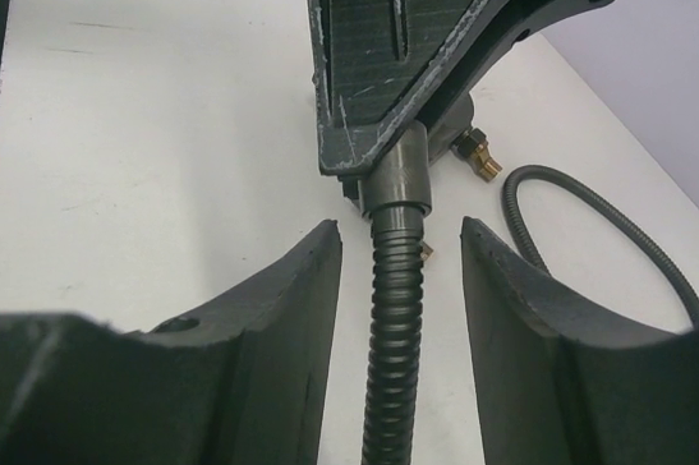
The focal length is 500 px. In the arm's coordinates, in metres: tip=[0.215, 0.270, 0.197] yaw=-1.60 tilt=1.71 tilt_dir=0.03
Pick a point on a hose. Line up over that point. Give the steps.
Hose: at (530, 173)
Where the gripper would land: (281, 444)
Offset right in the image: about 0.205 m
Offset up in the image: about 0.286 m
Image right, in the arm's axes = (cos(yaw), sin(yaw)) = (cos(-1.60), sin(-1.60)) = (-0.029, -1.000)
Image up, in the arm's axes = (-sin(yaw), cos(yaw)) = (1.000, -0.029)
Move = offset right * image right + offset up * image up = 0.205 * (-0.029, -1.000) + 0.286 * (1.000, -0.029) = (0.280, -0.213) m
Target = tip + move = (0.215, 0.270) + (0.280, -0.213) = (0.495, 0.057) m
Length of the move = sqrt(0.280^2 + (-0.213)^2) = 0.352 m
Lined up before moving (within 0.02 m)? 0.352 >= 0.02, so no
